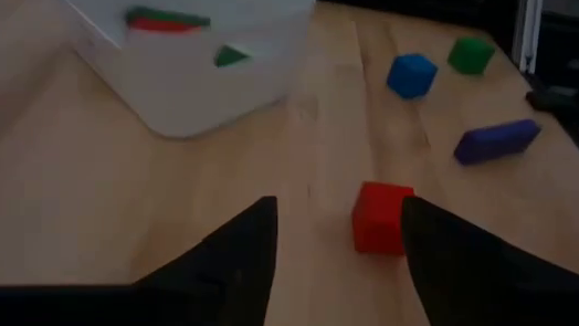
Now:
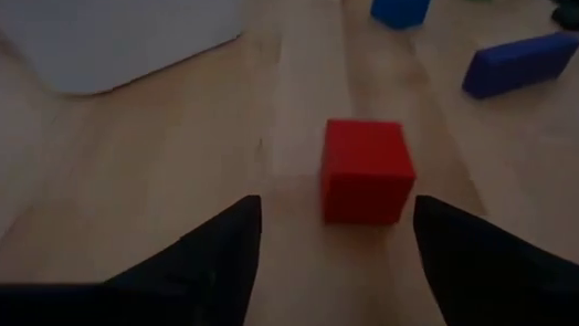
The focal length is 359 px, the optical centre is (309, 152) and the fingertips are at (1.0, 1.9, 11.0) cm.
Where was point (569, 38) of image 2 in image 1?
[533, 125]
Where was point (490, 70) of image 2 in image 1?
[474, 146]
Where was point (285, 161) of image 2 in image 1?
[328, 204]
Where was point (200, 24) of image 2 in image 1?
[262, 92]
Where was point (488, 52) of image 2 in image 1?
[474, 133]
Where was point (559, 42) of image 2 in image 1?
[525, 129]
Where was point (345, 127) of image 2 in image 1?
[375, 187]
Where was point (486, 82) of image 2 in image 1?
[471, 154]
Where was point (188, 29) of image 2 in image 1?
[254, 95]
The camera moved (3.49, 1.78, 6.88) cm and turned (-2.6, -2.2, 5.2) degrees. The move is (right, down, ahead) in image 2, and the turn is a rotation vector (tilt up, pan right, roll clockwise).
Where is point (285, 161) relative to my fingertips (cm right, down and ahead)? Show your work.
In image 1: (328, 204)
Lens distortion: small
With the camera's turn undone = (328, 204) rotated by (2.6, 2.2, -5.2) degrees = (346, 185)
Shift in x = 346 − 285 = 61 px
Pixels from centre = 346 − 309 = 37 px
Depth = (focal length × move right − pixels from centre × move ahead) / shift = (359 × 3.49 − 37 × 6.88) / 61 = (1252.91 − 254.56) / 61 = 998.35 / 61 = 16.4 cm
Right of the camera = (x − centre x) × depth / focal length = (285 − 309) × 16.4 / 359 = -1.1 cm
Down from the camera = (y − centre y) × depth / focal length = (161 − 152) × 16.4 / 359 = 0.4 cm
Offset = (right, down, depth) − fingertips = (-1.1, 0.4, 16.4) − (1.0, 1.9, 11.0) = (-2.1, -1.5, 5.4) cm
Would the fingertips close on that exact spot? no
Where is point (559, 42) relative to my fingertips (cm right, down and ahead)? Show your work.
In image 1: (525, 129)
Lens distortion: small
With the camera's turn undone = (525, 129) rotated by (2.6, 2.2, -5.2) degrees = (542, 91)
Shift in y = 91 − 42 = 49 px
Pixels from centre = 91 − 152 = -61 px
Depth = (focal length × move down − pixels from centre × move ahead) / shift = (359 × 1.78 − (-61) × 6.88) / 49 = (639.02 − (-419.68)) / 49 = 1058.7 / 49 = 21.6 cm
Right of the camera ≈ 15.3 cm
Down from the camera ≈ -6.7 cm
Offset = (right, down, depth) − fingertips = (15.3, -6.7, 21.6) − (1.0, 1.9, 11.0) = (14.3, -8.6, 10.6) cm
Would the fingertips close on that exact spot? no
